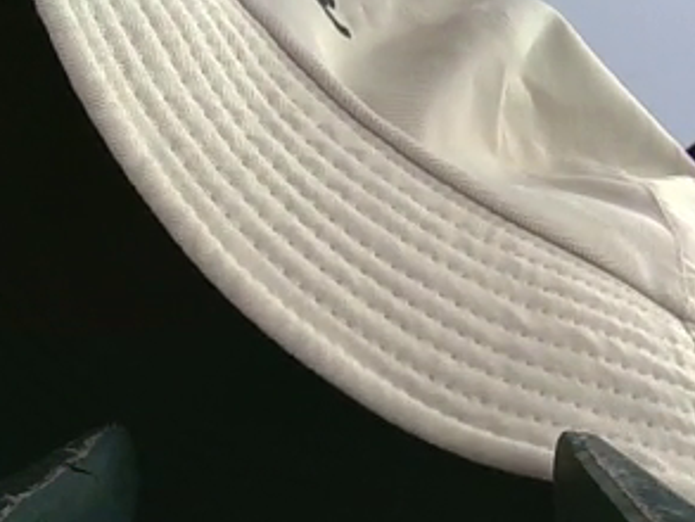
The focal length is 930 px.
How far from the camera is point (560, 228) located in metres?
0.185

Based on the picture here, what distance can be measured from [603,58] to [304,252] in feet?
2.067

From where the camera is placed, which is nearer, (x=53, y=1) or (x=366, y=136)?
(x=53, y=1)

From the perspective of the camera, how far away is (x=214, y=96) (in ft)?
0.526

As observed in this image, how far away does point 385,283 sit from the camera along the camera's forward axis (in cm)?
16.0

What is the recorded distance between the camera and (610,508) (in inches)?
4.32

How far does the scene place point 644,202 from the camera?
21.4 cm

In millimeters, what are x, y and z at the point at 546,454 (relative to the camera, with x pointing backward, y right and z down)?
(-150, 33, 32)

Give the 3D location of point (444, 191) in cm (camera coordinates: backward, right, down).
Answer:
(-18.0, 1.9, -1.3)

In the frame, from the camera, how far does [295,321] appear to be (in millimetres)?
144

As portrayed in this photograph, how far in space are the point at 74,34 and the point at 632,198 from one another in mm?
129

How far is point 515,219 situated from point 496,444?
5.1 cm

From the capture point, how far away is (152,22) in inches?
6.21

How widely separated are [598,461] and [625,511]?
0.018 m

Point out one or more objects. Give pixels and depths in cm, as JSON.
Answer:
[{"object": "brim", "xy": [416, 266], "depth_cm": 16.5}]

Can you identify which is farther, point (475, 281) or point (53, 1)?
point (475, 281)

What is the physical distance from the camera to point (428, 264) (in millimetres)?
166
